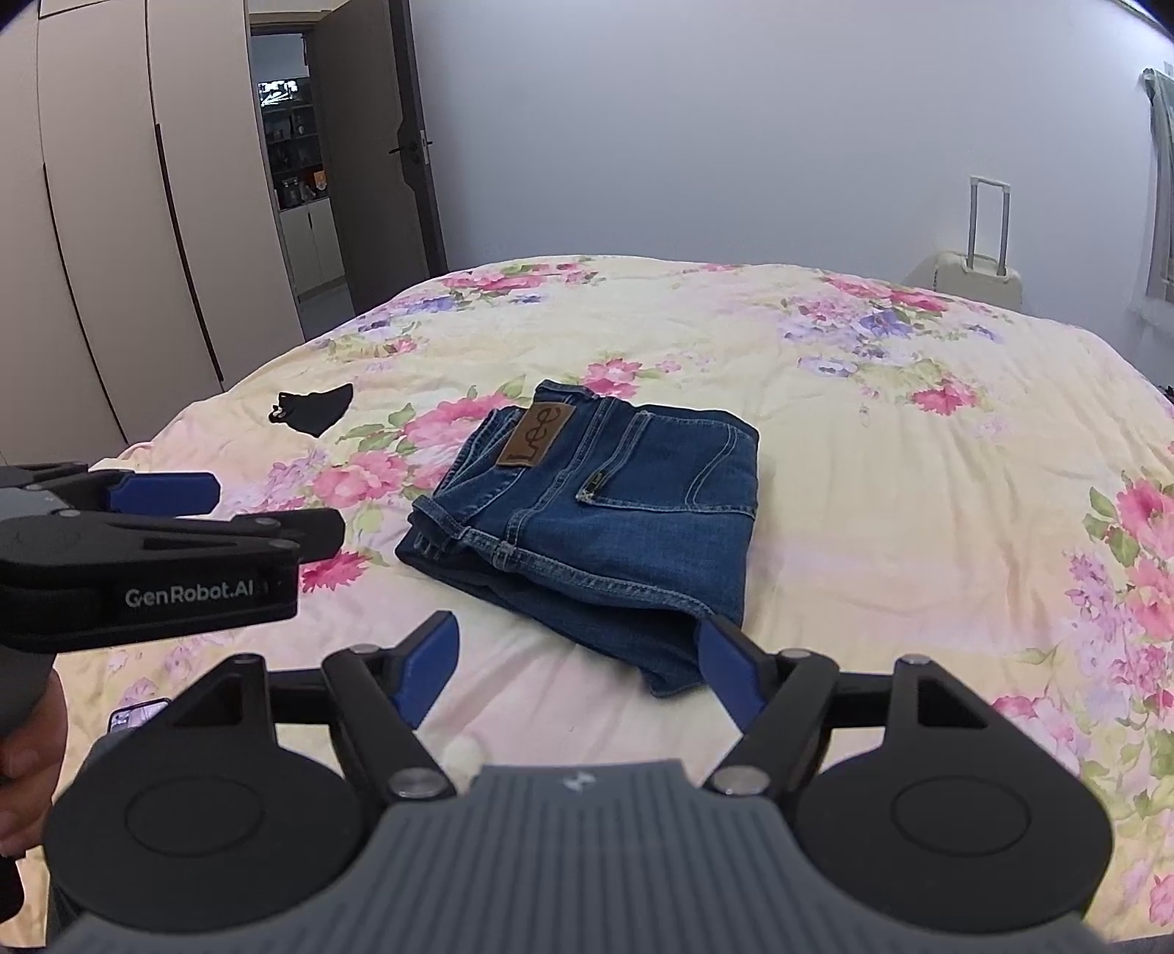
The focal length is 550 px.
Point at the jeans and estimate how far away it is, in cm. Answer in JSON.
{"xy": [617, 541], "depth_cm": 35.6}
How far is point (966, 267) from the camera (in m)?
1.493
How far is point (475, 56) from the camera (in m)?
1.928
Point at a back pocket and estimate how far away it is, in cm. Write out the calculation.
Location: (670, 465)
Opposite edges: (609, 458), (756, 469)
Apparent size = sqrt((756 - 609)^2 + (469 - 458)^2) = 147 px
Actual size: about 12.1 cm
Distance = focal length * actual size / apparent size = 550 * 12.1 / 147 = 45.3 cm
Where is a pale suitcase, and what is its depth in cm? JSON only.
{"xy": [972, 276], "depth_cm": 148.2}
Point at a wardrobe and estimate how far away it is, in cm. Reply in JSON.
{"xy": [144, 282], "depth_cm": 123.9}
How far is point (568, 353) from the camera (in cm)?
75.3
